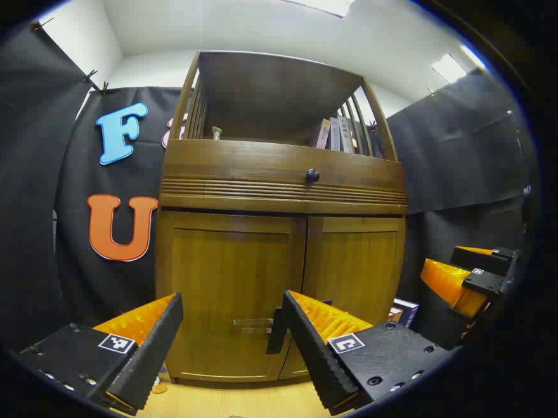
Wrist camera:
The point at 392,106 is less than 2200 mm from camera, true?
yes

The similar handle at 274,330 is less than 500 mm from camera, true?
yes

The point at 268,328 is less than 200 mm from camera, true?
no

The shoe cabinet at 278,228 is less than 600 mm from camera, true?
yes

